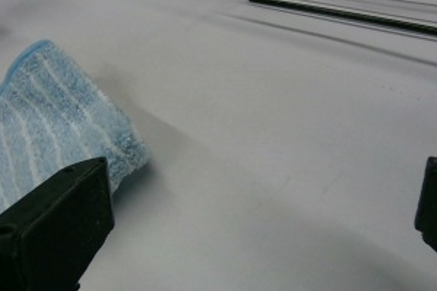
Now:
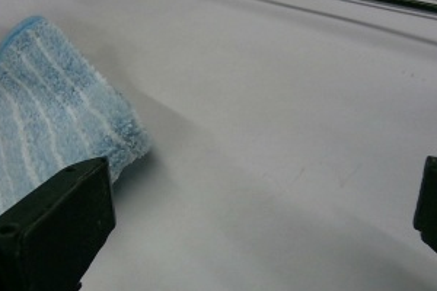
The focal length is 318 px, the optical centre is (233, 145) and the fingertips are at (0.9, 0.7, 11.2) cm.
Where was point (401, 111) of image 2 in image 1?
[381, 122]
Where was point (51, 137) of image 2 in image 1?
[57, 151]
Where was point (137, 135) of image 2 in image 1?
[136, 148]
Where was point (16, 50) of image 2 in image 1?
[25, 71]
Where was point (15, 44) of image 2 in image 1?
[24, 66]
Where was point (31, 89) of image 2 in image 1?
[38, 107]
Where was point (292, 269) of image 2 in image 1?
[280, 270]
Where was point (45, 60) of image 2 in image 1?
[52, 80]
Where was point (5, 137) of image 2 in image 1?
[14, 152]
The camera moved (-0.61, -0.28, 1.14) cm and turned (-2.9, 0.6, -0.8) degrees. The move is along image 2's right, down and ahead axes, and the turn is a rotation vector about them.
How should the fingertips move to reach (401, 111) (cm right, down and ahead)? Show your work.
Same point in image 1: (381, 122)
Lens distortion: small
With the camera's turn undone = (381, 122) rotated by (2.9, -0.6, 0.8) degrees = (378, 108)
Parallax in x = 378 − 401 = -23 px
Pixels from centre = 378 − 233 = 145 px
Depth = (focal length × move right − pixels from centre × move ahead) ÷ parallax = (318 × (-0.61) − 145 × 1.14) ÷ (-23) = (-193.98 − 165.3) ÷ (-23) = -359.28 ÷ (-23) = 15.6 cm
Right of the camera = (x − centre x) × depth ÷ focal length = (401 − 233) × 15.6 ÷ 318 = 8.2 cm
Down from the camera = (y − centre y) × depth ÷ focal length = (111 − 145) × 15.6 ÷ 318 = -1.7 cm
From the fingertips = (right, down, depth) − fingertips = (8.2, -1.7, 15.6) − (0.9, 0.7, 11.2) = (7.3, -2.4, 4.4) cm
Between the fingers? no
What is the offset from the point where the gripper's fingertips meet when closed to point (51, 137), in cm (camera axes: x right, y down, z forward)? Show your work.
Same point in image 1: (57, 151)
Lens distortion: small
With the camera's turn undone = (57, 151) rotated by (2.9, -0.6, 0.8) degrees = (53, 132)
Parallax in y = 132 − 137 = -5 px, too small to triangulate
Depth ≈ 17.8 cm
Right of the camera = (x − centre x) × depth ÷ focal length = (51 − 233) × 17.8 ÷ 318 = -10.2 cm
Down from the camera = (y − centre y) × depth ÷ focal length = (137 − 145) × 17.8 ÷ 318 = -0.4 cm
From the fingertips = (right, down, depth) − fingertips = (-10.2, -0.4, 17.8) − (0.9, 0.7, 11.2) = (-11.1, -1.1, 6.6) cm
Between the fingers? no
